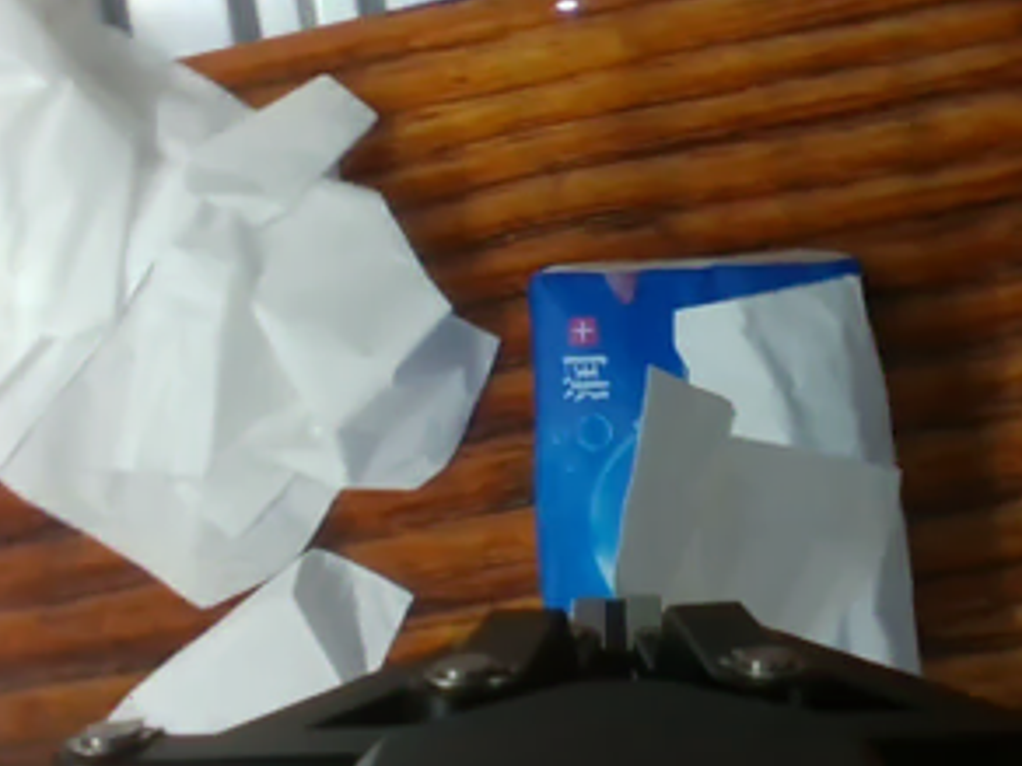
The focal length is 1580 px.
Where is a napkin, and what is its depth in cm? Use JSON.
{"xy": [208, 362], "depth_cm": 44.9}
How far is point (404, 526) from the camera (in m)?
0.482
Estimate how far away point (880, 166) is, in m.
0.481
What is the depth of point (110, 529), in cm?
47.9
